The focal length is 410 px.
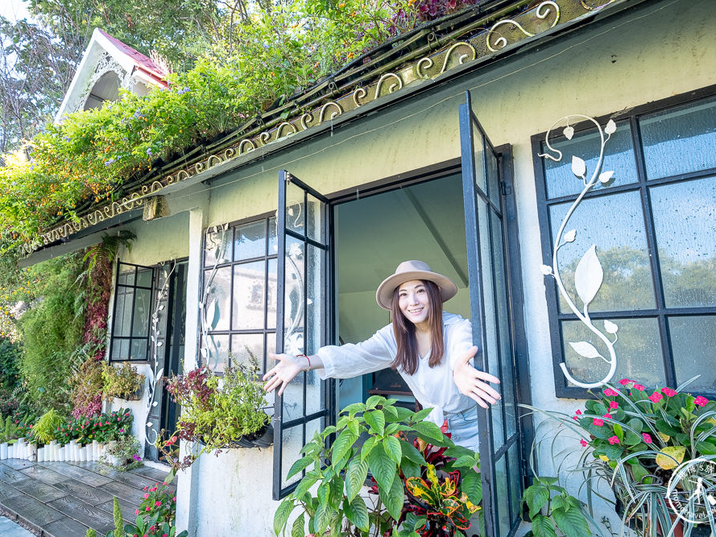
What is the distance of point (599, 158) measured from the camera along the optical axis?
185cm

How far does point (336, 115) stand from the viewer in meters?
2.16

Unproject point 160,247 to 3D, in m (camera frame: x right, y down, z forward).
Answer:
(-2.32, -0.25, 4.73)

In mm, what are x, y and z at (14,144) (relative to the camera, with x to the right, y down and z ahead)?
(-7957, -2868, 9191)

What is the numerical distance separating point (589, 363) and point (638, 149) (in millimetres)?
923

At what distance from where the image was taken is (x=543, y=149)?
200 cm

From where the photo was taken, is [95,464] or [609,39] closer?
[609,39]

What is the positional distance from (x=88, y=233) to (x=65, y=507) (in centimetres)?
283

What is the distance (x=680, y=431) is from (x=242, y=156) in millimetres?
2503

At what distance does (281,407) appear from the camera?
6.67ft

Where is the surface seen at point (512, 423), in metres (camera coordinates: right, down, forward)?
(0.64, 0.65, 1.74)

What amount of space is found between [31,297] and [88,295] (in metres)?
1.44

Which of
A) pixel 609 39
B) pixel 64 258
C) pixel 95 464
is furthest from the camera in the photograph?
pixel 64 258

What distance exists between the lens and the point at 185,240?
176 inches

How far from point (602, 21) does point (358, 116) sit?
1247mm

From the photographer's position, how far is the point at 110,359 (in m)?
4.92

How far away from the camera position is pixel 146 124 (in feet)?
10.3

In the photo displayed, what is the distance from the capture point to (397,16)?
233cm

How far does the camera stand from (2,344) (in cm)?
843

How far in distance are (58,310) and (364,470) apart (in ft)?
19.0

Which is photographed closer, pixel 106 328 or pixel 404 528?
pixel 404 528

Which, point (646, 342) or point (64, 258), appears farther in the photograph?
point (64, 258)

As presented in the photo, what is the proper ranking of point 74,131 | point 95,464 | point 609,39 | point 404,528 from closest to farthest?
point 404,528, point 609,39, point 74,131, point 95,464
